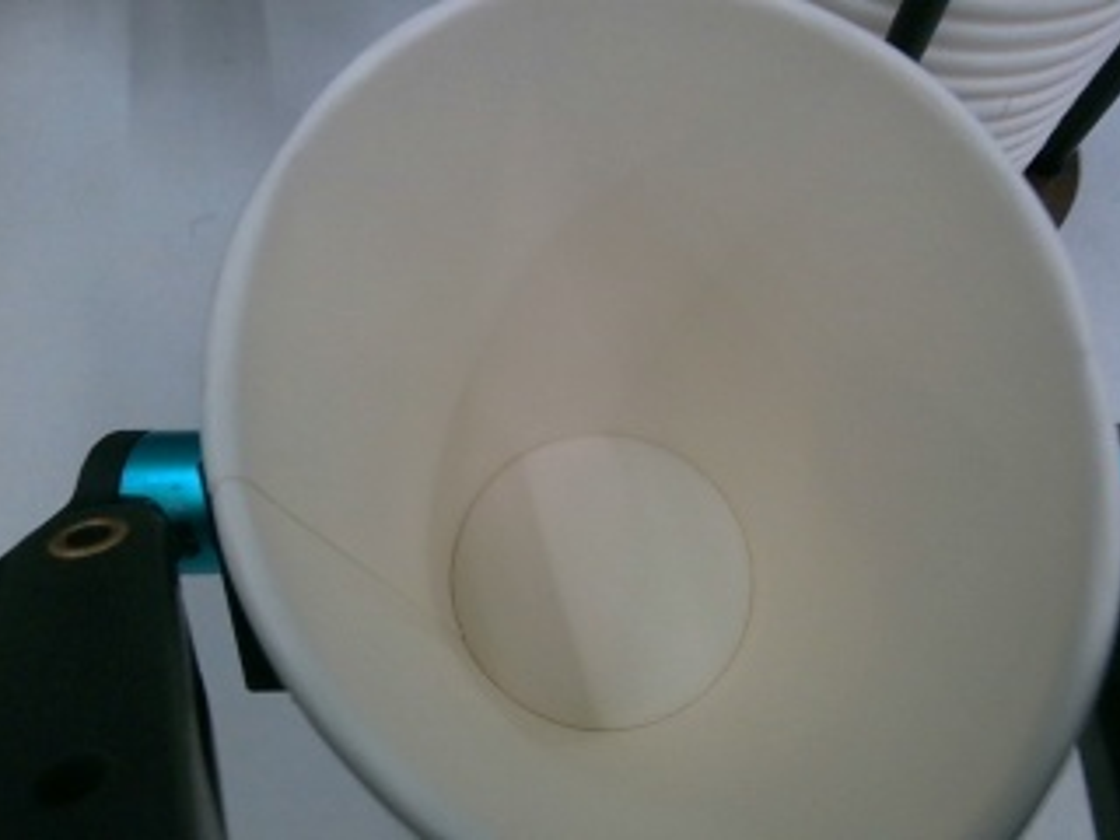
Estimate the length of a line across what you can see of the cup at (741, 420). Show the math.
Real size ≈ 8.1 cm
Edges: (204, 420), (1111, 420)
Size in pixels = 1111 - 204 = 907 px
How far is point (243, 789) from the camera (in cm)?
12.5
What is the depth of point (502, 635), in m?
0.120
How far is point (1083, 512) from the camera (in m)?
0.067
